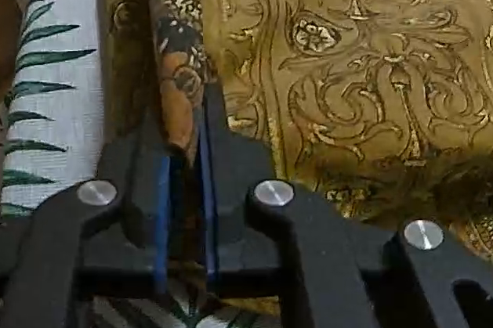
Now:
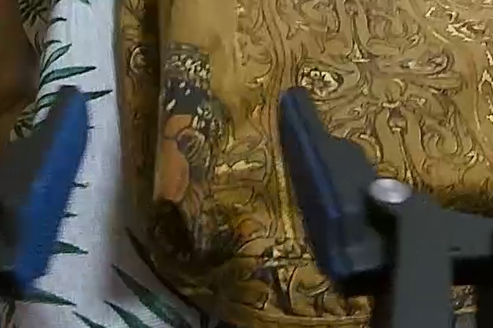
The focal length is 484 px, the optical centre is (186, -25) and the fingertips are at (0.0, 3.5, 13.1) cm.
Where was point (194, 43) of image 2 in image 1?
out of view
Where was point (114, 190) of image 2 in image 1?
[96, 156]
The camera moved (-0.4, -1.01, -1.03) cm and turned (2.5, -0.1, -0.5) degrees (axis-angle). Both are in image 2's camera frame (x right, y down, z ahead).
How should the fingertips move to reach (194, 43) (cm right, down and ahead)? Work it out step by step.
In image 1: out of view, so can't triangulate
Depth ≈ 14.9 cm
Right of the camera = (x - centre x) × depth / focal length = (194 - 186) × 14.9 / 484 = 0.2 cm
Down from the camera = (y - centre y) × depth / focal length = (43 - (-25)) × 14.9 / 484 = 2.1 cm
Offset = (right, down, depth) - fingertips = (0.2, 2.1, 14.9) - (0.0, 3.5, 13.1) = (0.2, -1.4, 1.8) cm
Is that point where the fingertips would close? no
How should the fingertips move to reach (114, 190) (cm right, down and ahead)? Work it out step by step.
In image 1: (96, 156)
Lens distortion: noticeable, but triangulation still works here
With the camera's turn undone = (96, 156) rotated by (-2.5, 0.1, 0.5) degrees = (94, 180)
Parallax in x = 94 - 114 = -20 px
Pixels from centre = 94 - 186 = -92 px
Depth = (focal length × move right - pixels from centre × move ahead) / parallax = (484 × (-0.4) - (-92) × (-1.03)) / (-20) = (-193.6 - 94.76) / (-20) = -288.36 / (-20) = 14.4 cm
Right of the camera ≈ -2.3 cm
Down from the camera ≈ 7.0 cm
Offset = (right, down, depth) - fingertips = (-2.3, 7.0, 14.4) - (0.0, 3.5, 13.1) = (-2.3, 3.5, 1.3) cm
Is that point where the fingertips would close? no
